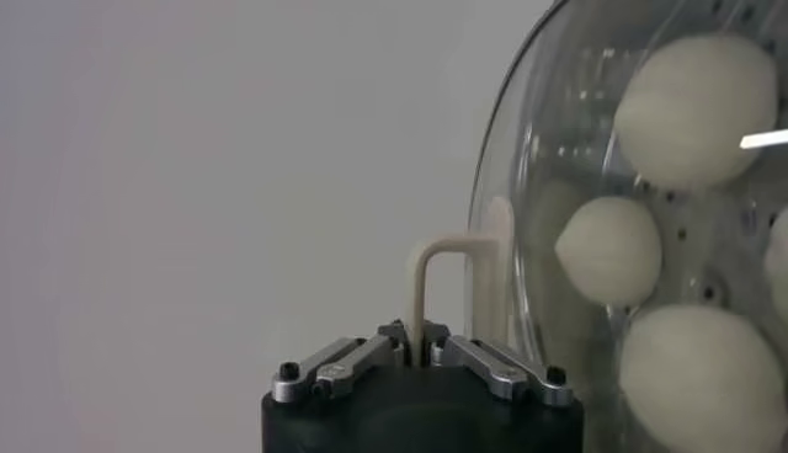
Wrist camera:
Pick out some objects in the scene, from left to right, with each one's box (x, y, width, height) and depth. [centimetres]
1. white steamed bun: [555, 197, 107, 110], 25.1 cm
2. white steamed bun: [614, 34, 164, 156], 19.5 cm

